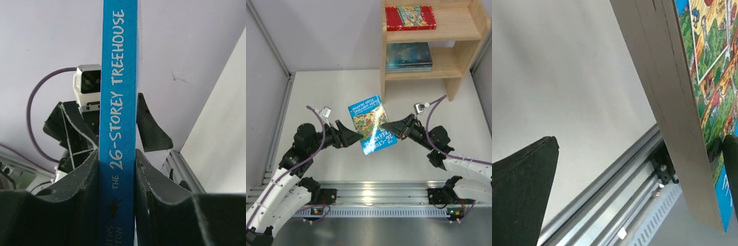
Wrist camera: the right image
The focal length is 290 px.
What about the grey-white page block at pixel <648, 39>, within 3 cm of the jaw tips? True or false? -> false
